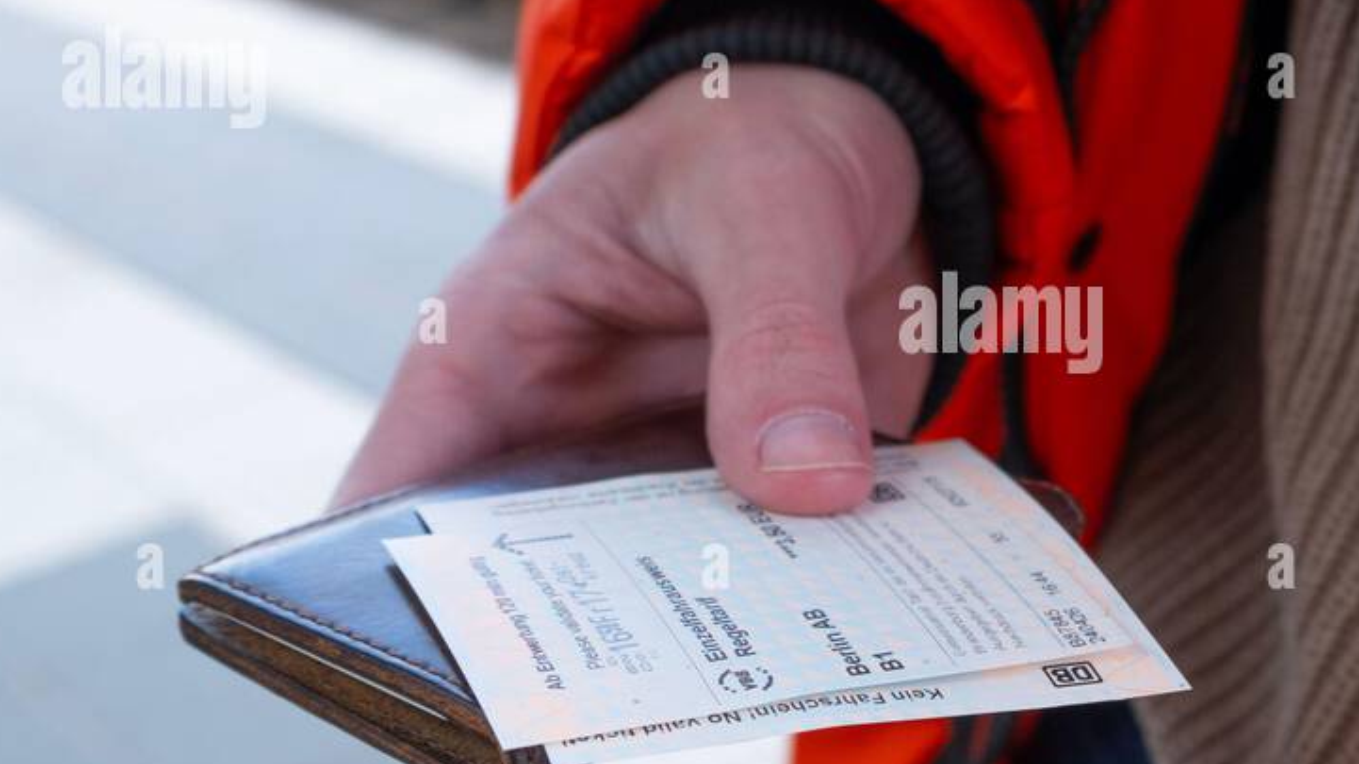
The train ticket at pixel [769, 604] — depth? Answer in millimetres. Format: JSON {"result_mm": 429}
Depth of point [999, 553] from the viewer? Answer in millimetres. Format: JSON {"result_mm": 445}
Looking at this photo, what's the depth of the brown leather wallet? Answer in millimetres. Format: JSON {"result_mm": 419}
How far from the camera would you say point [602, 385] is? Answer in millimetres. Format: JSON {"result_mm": 491}
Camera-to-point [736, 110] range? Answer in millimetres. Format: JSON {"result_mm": 480}
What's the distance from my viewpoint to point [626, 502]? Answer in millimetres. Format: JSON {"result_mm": 457}
